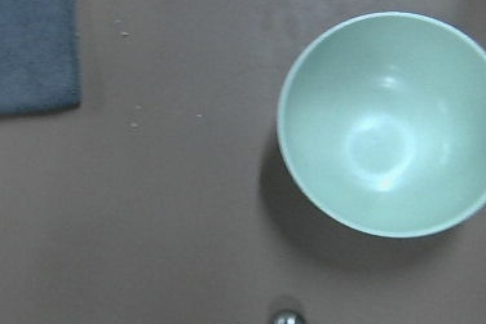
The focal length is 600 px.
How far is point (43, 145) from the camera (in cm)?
42.6
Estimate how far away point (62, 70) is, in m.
0.417
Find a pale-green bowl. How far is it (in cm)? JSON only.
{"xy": [397, 116], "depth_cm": 39.5}
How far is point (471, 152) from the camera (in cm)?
36.5
